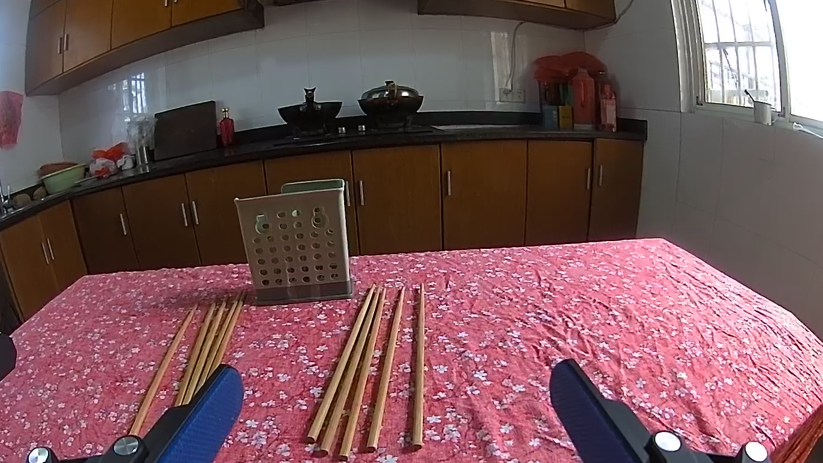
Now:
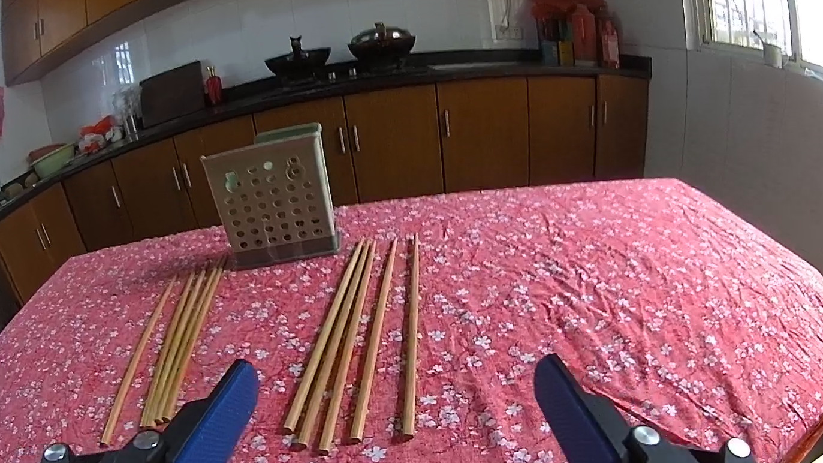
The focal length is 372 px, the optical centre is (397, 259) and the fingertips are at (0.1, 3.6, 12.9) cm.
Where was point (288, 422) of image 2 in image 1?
[311, 433]
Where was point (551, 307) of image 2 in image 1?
[539, 348]
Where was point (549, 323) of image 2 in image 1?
[538, 361]
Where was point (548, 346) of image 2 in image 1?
[537, 380]
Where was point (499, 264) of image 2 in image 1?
[495, 312]
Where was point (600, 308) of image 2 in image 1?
[583, 350]
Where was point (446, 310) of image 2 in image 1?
[449, 348]
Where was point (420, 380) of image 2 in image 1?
[427, 404]
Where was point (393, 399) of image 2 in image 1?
[403, 418]
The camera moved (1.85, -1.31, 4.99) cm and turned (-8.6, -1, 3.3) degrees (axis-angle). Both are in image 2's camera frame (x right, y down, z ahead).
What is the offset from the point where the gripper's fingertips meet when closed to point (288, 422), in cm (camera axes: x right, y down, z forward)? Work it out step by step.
Same point in image 1: (311, 433)
Lens distortion: large, but it has little effect on this depth
With the camera's turn undone = (311, 433) rotated by (8.6, 1, -3.3) degrees = (330, 373)
Disparity in y = 373 - 422 = -49 px
Pixels from centre = 373 - 259 = 114 px
Depth = (focal length * move down - pixels from centre * move ahead) / disparity = (372 * (-1.31) - 114 * 4.99) / (-49) = (-487.32 - 568.86) / (-49) = -1056.18 / (-49) = 21.6 cm
Right of the camera ~ -7.1 cm
Down from the camera ~ 10.6 cm
From the fingertips = (right, down, depth) - fingertips = (-7.1, 10.6, 21.6) - (0.1, 3.6, 12.9) = (-7.2, 7.0, 8.7) cm
Between the fingers? no
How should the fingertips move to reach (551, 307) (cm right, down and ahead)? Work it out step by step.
Same point in image 1: (539, 348)
Lens distortion: too large to triangulate
Depth ~ 30.1 cm
Right of the camera ~ 13.4 cm
Down from the camera ~ 4.2 cm
From the fingertips = (right, down, depth) - fingertips = (13.4, 4.2, 30.1) - (0.1, 3.6, 12.9) = (13.3, 0.6, 17.2) cm
Between the fingers? no
